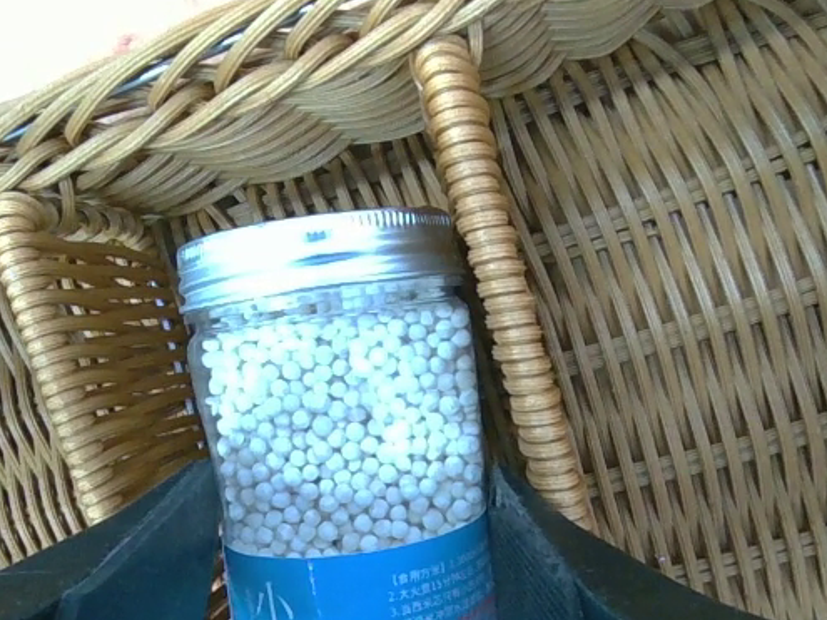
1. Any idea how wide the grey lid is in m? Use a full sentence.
The physical width of the grey lid comes out to 0.012 m.
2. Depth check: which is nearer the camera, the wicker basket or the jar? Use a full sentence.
Between the wicker basket and the jar, the one more in the foreground is the jar.
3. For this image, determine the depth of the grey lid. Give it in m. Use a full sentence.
Looking through the camera, the grey lid is about 0.122 m away.
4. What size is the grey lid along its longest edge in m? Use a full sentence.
Along its longest axis, the grey lid measures 0.050 m.
